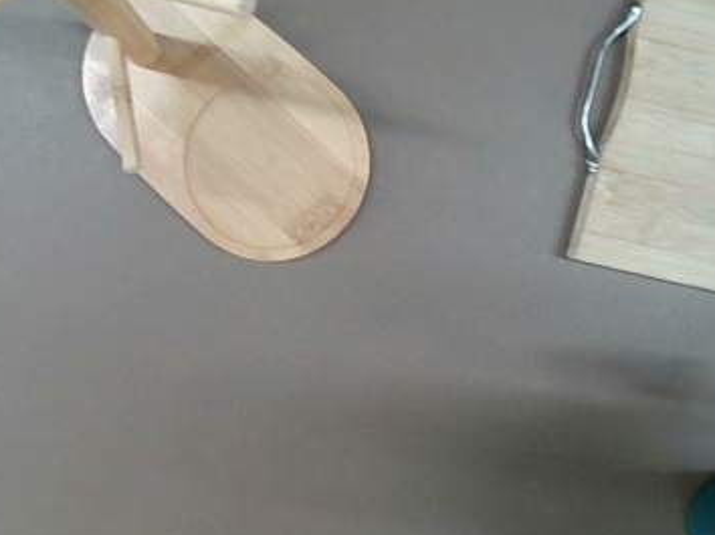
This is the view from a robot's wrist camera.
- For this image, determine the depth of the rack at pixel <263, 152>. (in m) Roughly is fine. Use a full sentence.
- The rack at pixel <263, 152> appears at a camera distance of 0.54m.
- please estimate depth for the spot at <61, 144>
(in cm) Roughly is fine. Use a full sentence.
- Looking through the camera, the spot at <61, 144> is about 54cm away.
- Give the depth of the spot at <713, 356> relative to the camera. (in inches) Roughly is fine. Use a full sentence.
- From the lens, the spot at <713, 356> is about 24in away.
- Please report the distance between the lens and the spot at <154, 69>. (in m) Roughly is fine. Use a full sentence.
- The range from the camera to the spot at <154, 69> is 0.53m.
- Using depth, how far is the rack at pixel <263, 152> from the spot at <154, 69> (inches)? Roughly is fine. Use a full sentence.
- The rack at pixel <263, 152> and the spot at <154, 69> sit about 4in from each other.
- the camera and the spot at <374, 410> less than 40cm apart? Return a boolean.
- false
